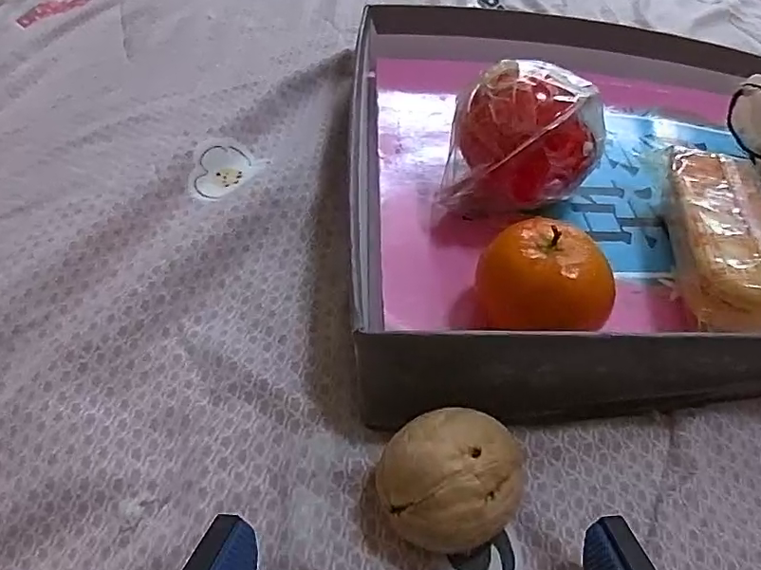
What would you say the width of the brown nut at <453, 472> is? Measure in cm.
3.3 cm
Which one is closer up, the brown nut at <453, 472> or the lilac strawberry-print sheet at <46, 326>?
The brown nut
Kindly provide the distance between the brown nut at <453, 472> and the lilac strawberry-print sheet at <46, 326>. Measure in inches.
5.1 in
